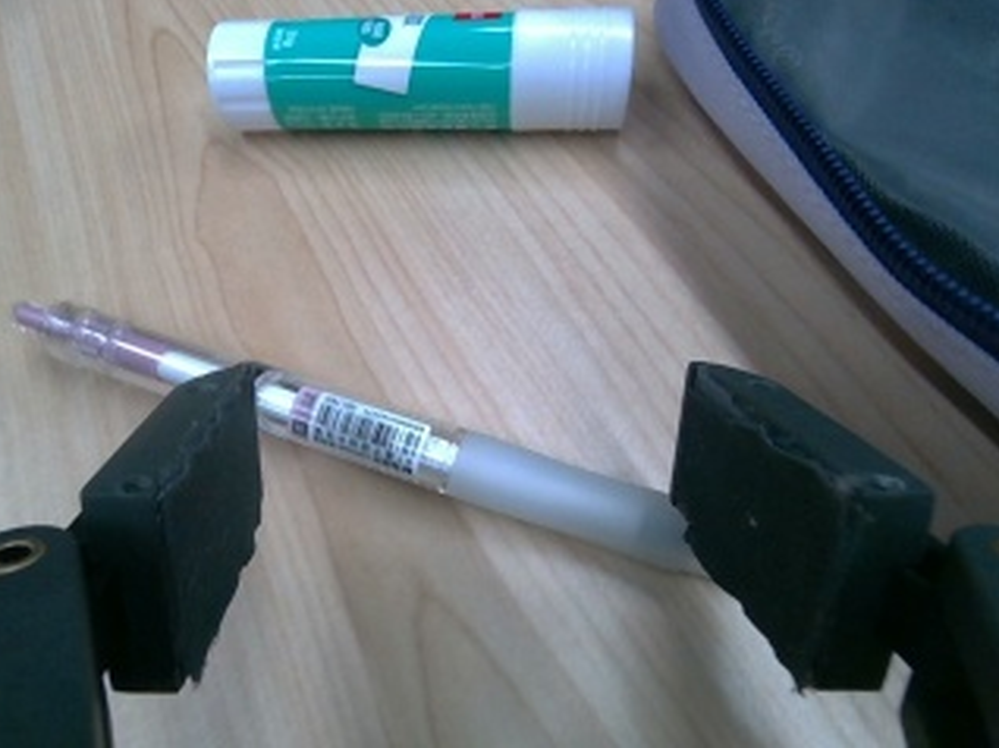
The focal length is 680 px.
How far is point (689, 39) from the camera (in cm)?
14.0
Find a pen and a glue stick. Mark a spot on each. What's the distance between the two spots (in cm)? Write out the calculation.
Pen: pixel (378, 438), depth ≈ 11.8 cm
Glue stick: pixel (422, 70), depth ≈ 15.0 cm
Gap in the image plane ≈ 7.8 cm
Depth gap = 15.0 − 11.8 = 3.2 cm
Total distance = √(gap in the image plane² + depth gap²) = √(7.8² + 3.2²) = 8.4 cm
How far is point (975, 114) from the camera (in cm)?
13.9
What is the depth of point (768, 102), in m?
0.118
